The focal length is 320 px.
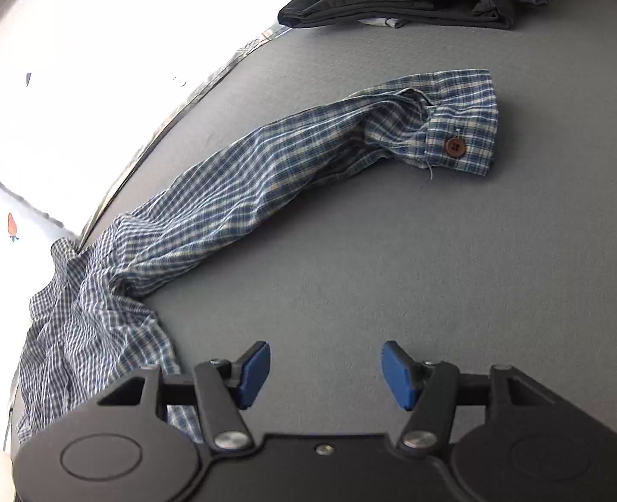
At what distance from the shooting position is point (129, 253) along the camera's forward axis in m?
0.36

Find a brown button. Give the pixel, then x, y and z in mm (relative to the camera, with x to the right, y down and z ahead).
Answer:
(454, 146), at (90, -66, 178)

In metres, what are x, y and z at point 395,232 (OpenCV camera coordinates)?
(0.054, -0.012, 0.194)

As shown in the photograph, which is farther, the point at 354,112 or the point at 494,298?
the point at 354,112

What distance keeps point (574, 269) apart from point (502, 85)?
169mm

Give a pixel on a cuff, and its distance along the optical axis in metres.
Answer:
[464, 124], 0.174 metres

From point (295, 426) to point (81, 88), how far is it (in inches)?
23.45

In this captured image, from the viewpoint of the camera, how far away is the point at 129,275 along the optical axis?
0.29 m

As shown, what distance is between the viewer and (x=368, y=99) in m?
0.21

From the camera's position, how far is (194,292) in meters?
0.27

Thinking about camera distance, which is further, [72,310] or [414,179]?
[72,310]

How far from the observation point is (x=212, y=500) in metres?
0.04

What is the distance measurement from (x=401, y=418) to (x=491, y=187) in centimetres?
14.4

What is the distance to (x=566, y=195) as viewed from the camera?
0.470 feet

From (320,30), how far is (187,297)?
452 mm

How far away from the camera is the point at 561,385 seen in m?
0.10

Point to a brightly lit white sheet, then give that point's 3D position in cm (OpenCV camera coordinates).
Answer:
(84, 76), at (-38.9, -30.4, 39.1)

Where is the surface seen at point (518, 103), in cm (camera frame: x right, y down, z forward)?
(15.8, -11.6, 18.9)

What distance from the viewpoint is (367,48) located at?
33.1cm

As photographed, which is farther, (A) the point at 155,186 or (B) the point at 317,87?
(A) the point at 155,186
